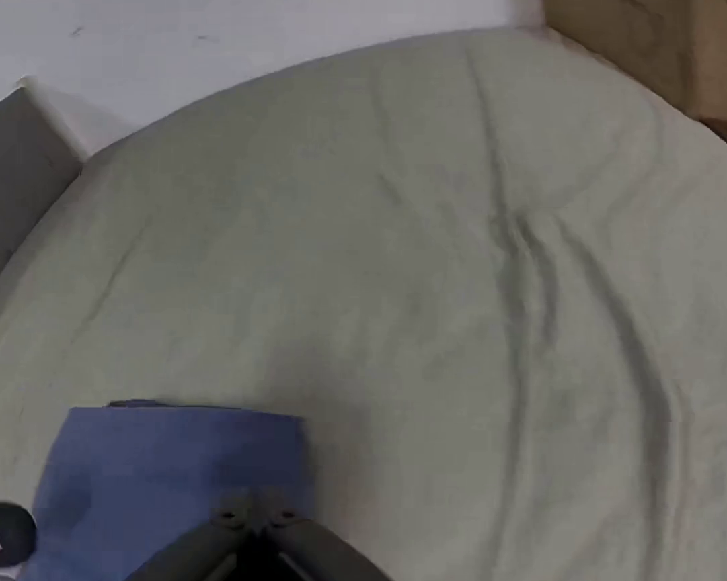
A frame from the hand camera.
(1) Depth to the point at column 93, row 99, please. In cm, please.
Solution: Around 89.8 centimetres
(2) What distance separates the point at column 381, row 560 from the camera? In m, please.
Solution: Around 0.186 metres
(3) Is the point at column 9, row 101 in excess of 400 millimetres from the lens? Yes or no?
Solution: Yes
